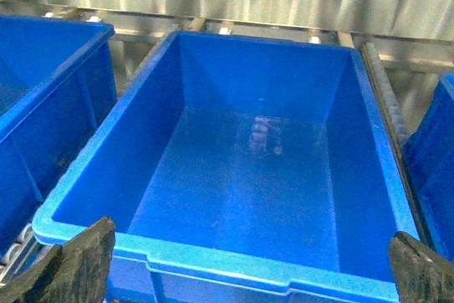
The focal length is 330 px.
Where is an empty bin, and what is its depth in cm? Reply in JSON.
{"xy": [205, 259], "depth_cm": 27.2}
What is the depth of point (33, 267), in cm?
7.5
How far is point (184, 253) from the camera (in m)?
0.277
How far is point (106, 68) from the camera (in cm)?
64.2
